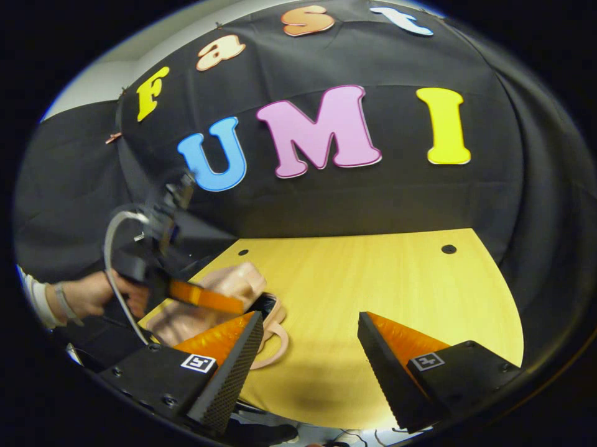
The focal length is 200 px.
(1) Between the spot at pixel (223, 358) and the spot at pixel (284, 203), what's closest to the camera? Return JSON.
Solution: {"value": "spot at pixel (223, 358)"}
(2) Depth to the spot at pixel (352, 283), please. I need it in mm. Roughly is fine. Return JSON.
Solution: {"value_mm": 548}
(3) Which is closest to the camera between the spot at pixel (375, 212) and the spot at pixel (407, 180)? Return JSON.
Solution: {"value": "spot at pixel (407, 180)"}
(4) Please tell me the depth of the spot at pixel (243, 361) as seen from the camera. I need it in mm. Roughly is fine. Return JSON.
Solution: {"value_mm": 84}
(5) Report the depth value at the spot at pixel (443, 255). I need it in mm. Roughly is fine. Return JSON.
Solution: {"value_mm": 523}
(6) How far is the spot at pixel (375, 212) located from the spot at pixel (407, 180)? I need it in mm. Roughly is fine. Return JSON.
Solution: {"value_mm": 172}
